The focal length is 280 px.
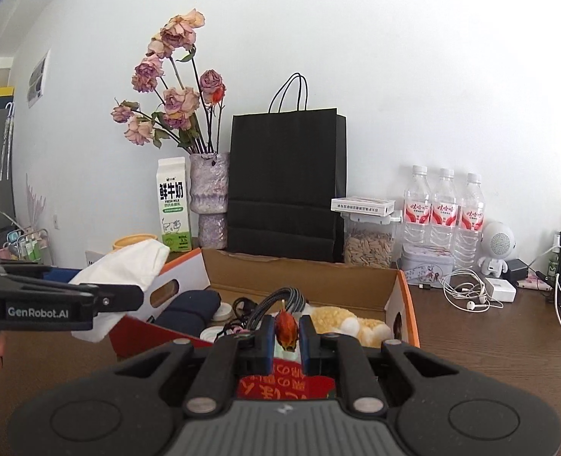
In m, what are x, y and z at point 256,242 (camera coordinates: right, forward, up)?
(-0.054, 0.643, -0.032)

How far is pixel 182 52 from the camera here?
0.730 metres

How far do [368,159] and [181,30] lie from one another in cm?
48.0

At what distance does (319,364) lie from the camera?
8.6 centimetres

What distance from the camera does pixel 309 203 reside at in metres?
0.574

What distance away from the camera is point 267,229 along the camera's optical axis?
62.6cm

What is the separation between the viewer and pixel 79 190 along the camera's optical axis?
3.668 ft

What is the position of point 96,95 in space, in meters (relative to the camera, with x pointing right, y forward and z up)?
(-0.809, 0.964, 0.608)

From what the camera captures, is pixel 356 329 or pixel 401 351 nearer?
pixel 401 351

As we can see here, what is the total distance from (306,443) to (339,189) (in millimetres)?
549

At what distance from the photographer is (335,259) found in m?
0.588

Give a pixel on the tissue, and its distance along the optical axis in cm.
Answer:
(133, 262), 20.1 cm

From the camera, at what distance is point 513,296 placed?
0.389 m

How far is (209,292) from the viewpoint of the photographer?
15.24 inches

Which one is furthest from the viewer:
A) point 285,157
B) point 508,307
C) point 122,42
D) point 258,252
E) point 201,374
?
point 122,42

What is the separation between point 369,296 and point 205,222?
45.3 cm

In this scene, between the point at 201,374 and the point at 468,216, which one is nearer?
the point at 201,374

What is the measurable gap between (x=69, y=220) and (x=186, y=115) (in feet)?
3.750
